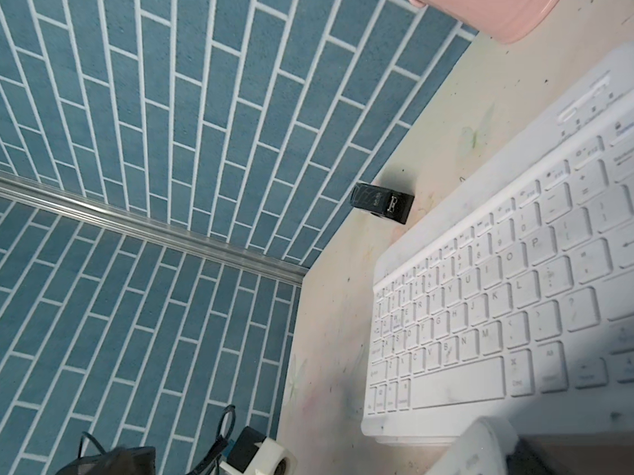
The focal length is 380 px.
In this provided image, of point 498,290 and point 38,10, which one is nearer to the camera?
point 498,290

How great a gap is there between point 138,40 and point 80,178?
35.0 centimetres

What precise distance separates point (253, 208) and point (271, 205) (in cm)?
3.8

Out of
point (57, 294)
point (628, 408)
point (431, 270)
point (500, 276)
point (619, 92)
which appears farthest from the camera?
point (57, 294)

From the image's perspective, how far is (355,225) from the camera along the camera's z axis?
55.1cm

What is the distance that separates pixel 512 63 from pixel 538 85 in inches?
1.86

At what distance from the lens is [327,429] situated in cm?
42.9

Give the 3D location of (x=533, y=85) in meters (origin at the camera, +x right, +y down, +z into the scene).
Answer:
(0.146, -0.096, 0.259)

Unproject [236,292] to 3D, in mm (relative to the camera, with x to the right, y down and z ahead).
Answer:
(-167, 110, 793)

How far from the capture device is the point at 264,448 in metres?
0.29

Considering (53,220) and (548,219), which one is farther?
(53,220)

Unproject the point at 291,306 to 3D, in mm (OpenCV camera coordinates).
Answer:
(-54, 140, 819)

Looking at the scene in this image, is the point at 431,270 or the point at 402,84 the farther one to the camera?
the point at 402,84

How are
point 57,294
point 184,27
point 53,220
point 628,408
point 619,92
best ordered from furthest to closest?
point 53,220, point 57,294, point 184,27, point 619,92, point 628,408

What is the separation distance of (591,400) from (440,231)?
0.466ft

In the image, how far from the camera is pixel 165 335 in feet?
2.32

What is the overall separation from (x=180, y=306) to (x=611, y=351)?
0.71m

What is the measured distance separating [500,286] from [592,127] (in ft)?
0.26

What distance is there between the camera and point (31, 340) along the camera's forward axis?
0.63 meters

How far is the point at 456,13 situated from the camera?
0.28 meters

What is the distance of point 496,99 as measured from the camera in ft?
0.97

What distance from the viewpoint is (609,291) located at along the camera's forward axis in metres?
0.14

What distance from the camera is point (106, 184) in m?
0.70
